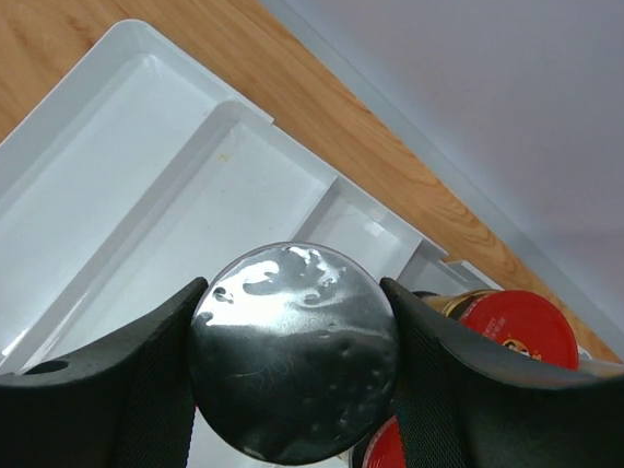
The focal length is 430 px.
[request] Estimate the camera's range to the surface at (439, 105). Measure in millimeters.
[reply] 347 millimeters.
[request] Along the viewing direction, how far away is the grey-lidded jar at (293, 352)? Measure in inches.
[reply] 4.0 inches.
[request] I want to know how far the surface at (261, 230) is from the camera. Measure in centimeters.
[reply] 33.5 centimeters.
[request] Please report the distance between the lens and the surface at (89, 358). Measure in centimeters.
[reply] 7.8 centimeters.
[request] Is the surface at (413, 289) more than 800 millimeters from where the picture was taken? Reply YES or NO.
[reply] NO.
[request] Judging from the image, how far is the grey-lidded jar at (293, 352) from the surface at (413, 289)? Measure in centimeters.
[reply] 26.3 centimeters.
